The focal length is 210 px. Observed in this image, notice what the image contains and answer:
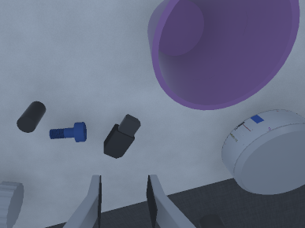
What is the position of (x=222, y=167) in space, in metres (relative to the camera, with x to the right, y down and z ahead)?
(0.077, 0.062, 0.252)

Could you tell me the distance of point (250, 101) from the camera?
21.5 centimetres

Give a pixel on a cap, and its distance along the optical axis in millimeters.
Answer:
[31, 117], 150 millimeters

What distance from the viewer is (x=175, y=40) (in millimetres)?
170

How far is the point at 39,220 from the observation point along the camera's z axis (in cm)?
24.9

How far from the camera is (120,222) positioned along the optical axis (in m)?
0.276

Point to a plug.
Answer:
(121,136)

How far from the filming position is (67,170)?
217 millimetres

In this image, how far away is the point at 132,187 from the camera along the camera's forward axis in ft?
0.805

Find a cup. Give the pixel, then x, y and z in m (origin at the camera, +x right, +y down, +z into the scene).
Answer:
(222,39), at (0.045, -0.049, 0.150)

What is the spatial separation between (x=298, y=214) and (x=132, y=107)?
0.290 meters

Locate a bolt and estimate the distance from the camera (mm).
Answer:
(71,132), 180 mm

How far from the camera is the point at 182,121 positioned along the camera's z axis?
0.212m

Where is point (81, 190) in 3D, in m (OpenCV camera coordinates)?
(-0.086, 0.092, 0.234)

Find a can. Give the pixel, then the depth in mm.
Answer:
[276,151], 202 mm

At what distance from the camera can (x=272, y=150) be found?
0.200m
